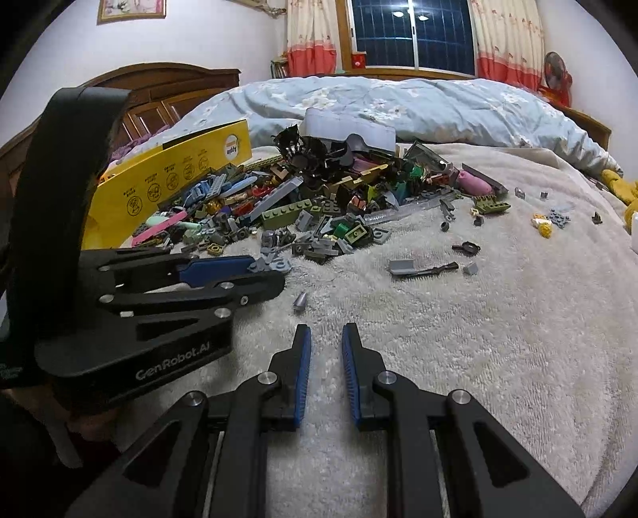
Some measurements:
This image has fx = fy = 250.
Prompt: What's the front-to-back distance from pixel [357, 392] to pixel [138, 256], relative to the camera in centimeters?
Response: 4.6 cm.

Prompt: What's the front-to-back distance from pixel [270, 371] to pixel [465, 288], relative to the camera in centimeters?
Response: 4.8 cm.

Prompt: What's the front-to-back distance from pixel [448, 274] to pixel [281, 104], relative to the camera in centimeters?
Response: 47.8 cm.

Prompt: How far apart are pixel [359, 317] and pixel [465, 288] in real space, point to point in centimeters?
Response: 7.0 cm.

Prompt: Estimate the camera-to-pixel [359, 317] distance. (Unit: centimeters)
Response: 13.0 cm.

